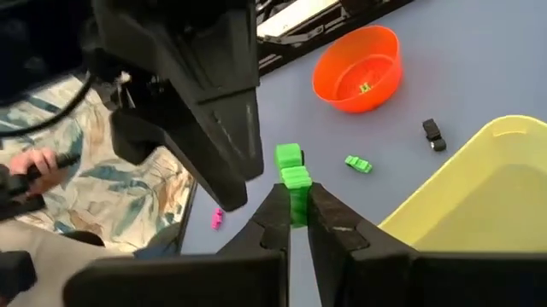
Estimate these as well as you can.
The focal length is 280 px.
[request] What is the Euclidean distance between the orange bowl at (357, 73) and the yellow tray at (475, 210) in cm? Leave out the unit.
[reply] 24
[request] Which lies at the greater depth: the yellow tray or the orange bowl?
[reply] orange bowl
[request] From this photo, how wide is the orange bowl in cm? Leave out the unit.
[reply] 11
